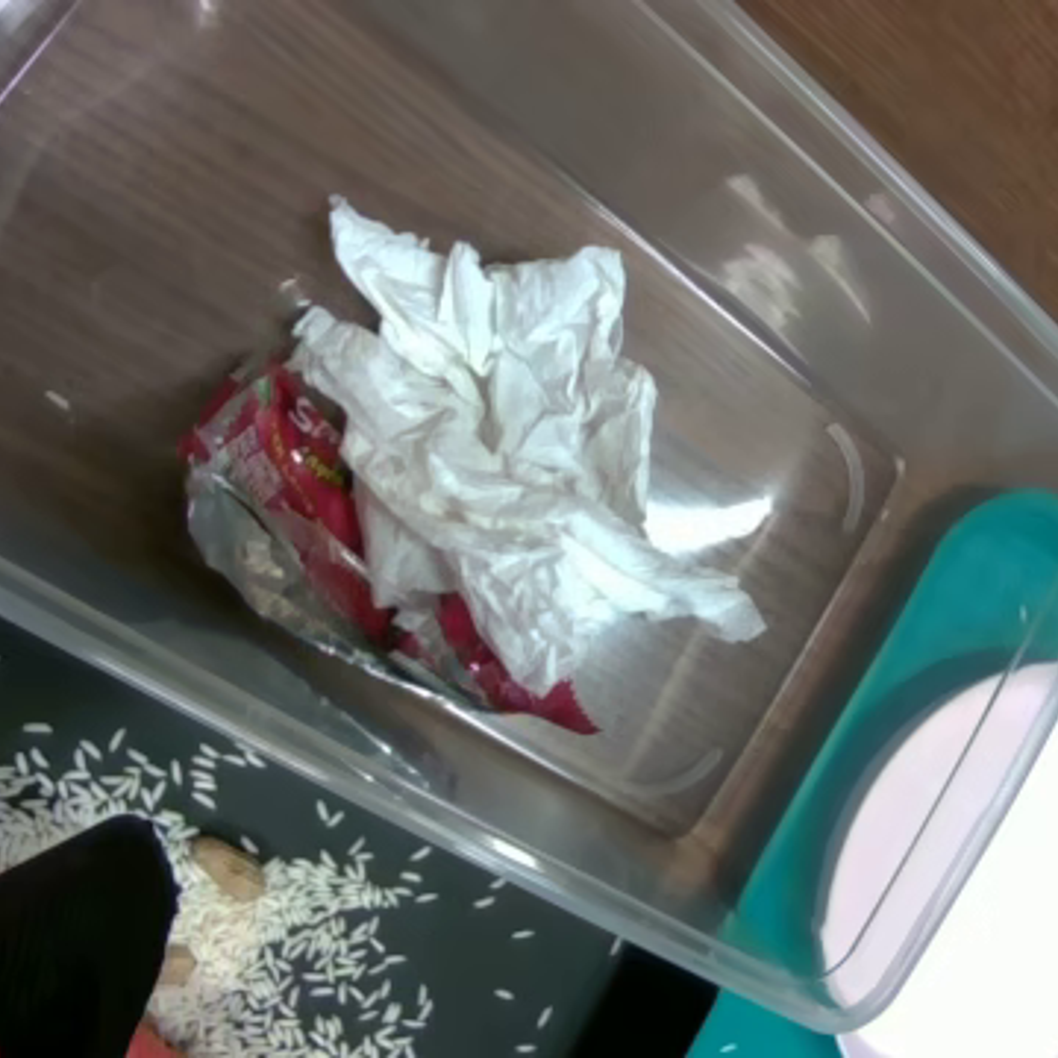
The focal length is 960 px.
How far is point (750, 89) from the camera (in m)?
0.233
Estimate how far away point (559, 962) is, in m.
0.316
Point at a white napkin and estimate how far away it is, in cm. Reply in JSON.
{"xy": [495, 401], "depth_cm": 26.6}
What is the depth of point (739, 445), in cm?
33.5
